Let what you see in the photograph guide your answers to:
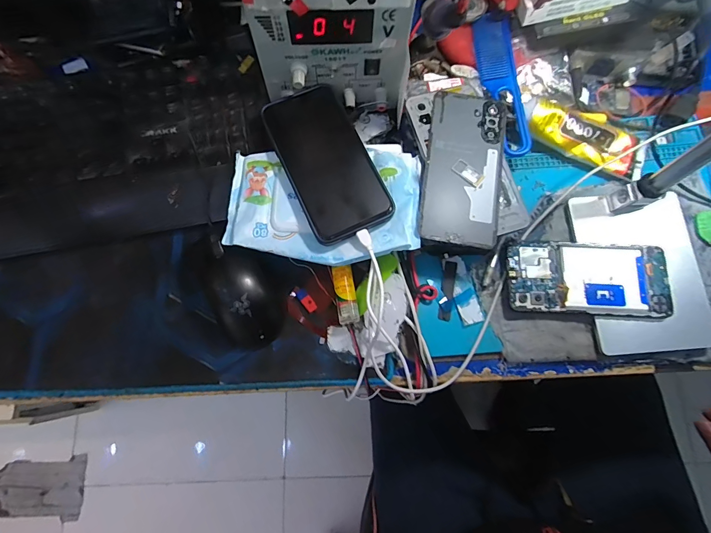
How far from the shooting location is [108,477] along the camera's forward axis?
41.92 inches

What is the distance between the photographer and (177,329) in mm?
370

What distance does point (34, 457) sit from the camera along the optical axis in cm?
106.7

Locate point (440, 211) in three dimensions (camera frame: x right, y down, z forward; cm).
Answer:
(8.0, -5.2, 34.3)

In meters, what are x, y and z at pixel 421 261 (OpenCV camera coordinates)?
(0.070, -0.005, 0.386)

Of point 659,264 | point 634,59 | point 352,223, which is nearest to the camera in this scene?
point 352,223

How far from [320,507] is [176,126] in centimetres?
105.8

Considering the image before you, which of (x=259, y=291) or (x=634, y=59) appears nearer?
(x=259, y=291)

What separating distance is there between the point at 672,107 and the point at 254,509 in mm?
1244

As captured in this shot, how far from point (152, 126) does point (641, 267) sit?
521 millimetres

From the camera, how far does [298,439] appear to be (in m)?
1.110

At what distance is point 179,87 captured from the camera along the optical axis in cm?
38.5

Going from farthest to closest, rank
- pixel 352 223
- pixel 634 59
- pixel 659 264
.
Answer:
pixel 634 59 → pixel 659 264 → pixel 352 223

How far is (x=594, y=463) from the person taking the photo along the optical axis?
0.562m

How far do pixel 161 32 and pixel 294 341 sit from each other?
0.331 meters

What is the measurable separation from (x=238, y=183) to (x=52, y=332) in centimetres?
23.9

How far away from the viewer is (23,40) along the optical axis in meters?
0.438

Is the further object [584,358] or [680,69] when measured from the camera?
[680,69]

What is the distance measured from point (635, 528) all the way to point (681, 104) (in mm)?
549

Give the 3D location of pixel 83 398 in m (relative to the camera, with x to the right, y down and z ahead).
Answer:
(-0.263, 0.128, 0.354)

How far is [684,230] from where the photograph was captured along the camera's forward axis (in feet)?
1.285

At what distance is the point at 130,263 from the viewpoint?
1.250 ft
